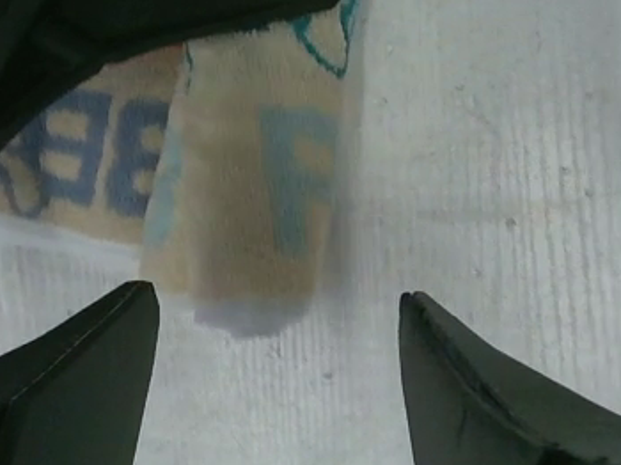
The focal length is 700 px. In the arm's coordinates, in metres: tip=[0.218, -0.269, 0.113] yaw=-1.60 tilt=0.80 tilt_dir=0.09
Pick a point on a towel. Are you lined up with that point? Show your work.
Towel: pixel (188, 158)
Going straight down, the gripper lands at: (299, 273)
Error right in the picture ≈ -0.032 m
Error up in the picture ≈ 0.031 m
Picture right, in the arm's axes = (cos(yaw), sin(yaw)) = (cos(-1.60), sin(-1.60)) = (-0.029, -1.000)
Picture up, in the arm's axes = (-sin(yaw), cos(yaw)) = (1.000, -0.029)
Move = error right × picture right + error up × picture up = -0.032 × (-0.029, -1.000) + 0.031 × (1.000, -0.029) = (0.032, 0.031) m
Target = tip + move = (0.218, -0.269) + (0.032, 0.031) = (0.250, -0.238) m
Length of the move = √(0.032² + 0.031²) = 0.045 m
Lined up (within 0.02 m)? 0.045 ≥ 0.02, so no
